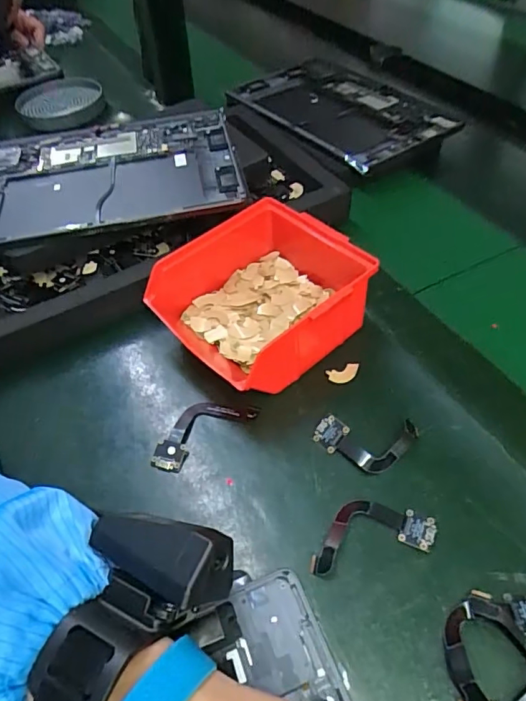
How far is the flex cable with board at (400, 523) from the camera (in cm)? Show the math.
Opposite edges: (312, 556), (437, 527)
Physical span ≈ 7.5 cm
Apparent span = √((437 − 312)² + (556 − 527)²) = 128 px
Focal length ≈ 490 px
Distance from the camera = focal length × physical span / apparent span = 490 × 7.5 / 128 = 28.7 cm
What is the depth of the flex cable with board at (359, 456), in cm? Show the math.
Opposite edges: (313, 432), (417, 438)
Physical span ≈ 6.8 cm
Apparent span = √((417 − 313)² + (438 − 432)²) = 104 px
Distance from the camera = focal length × physical span / apparent span = 490 × 6.8 / 104 = 32.0 cm
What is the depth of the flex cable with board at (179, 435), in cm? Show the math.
Opposite edges: (161, 470), (252, 407)
Physical span ≈ 7.7 cm
Apparent span = √((252 − 161)² + (470 − 407)²) = 111 px
Distance from the camera = focal length × physical span / apparent span = 490 × 7.7 / 111 = 34.0 cm
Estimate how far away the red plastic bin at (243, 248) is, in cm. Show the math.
Opposite edges: (195, 358), (337, 230)
Physical span ≈ 14.5 cm
Apparent span = √((337 − 195)² + (358 − 230)²) = 191 px
Distance from the camera = focal length × physical span / apparent span = 490 × 14.5 / 191 = 37.2 cm
